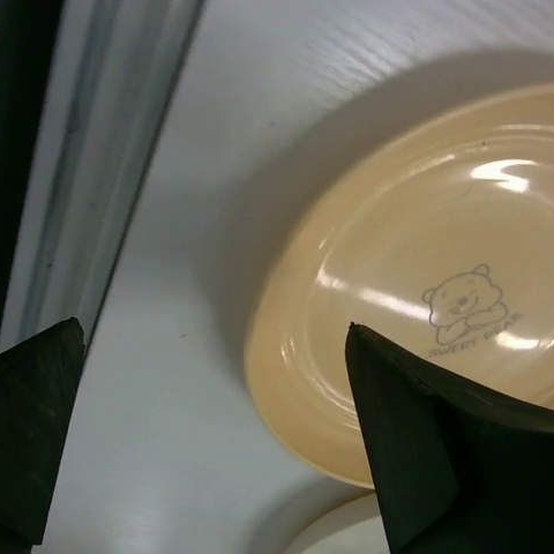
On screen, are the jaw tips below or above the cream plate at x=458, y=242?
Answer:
below
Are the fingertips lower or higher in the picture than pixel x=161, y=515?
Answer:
higher
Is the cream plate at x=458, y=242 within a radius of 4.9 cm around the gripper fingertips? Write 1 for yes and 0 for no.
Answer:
0
